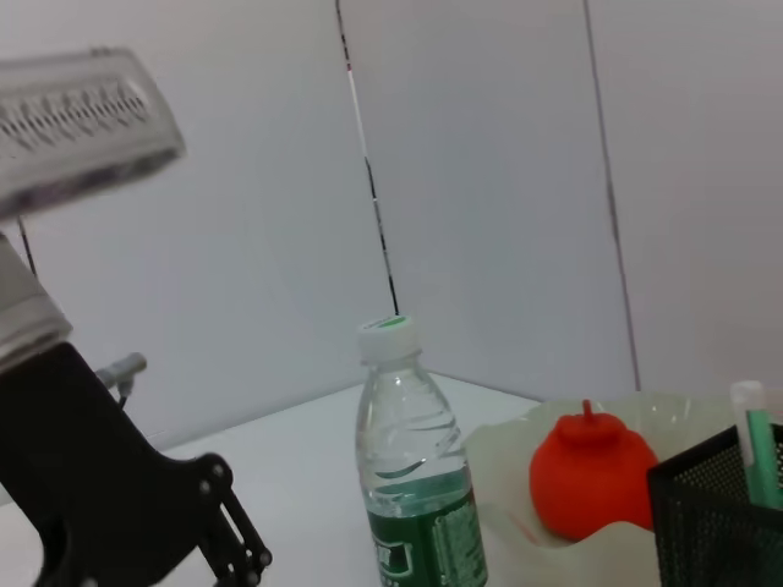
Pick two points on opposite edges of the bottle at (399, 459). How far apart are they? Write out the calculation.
Physical size: about 5.5 cm
Endpoints: (359, 467), (461, 447)
Size in the image = sqrt((461 - 359)^2 + (467 - 447)^2) = 104 px
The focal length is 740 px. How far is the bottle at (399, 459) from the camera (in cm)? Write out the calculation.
Depth = focal length * physical size / size in the image = 740 * 5.5 / 104 = 39.1 cm
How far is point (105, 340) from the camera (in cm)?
82.3
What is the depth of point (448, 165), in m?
0.79
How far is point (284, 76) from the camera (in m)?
0.89
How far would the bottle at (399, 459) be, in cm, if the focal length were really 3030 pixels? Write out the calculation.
Depth = focal length * physical size / size in the image = 3030 * 5.5 / 104 = 160.2 cm
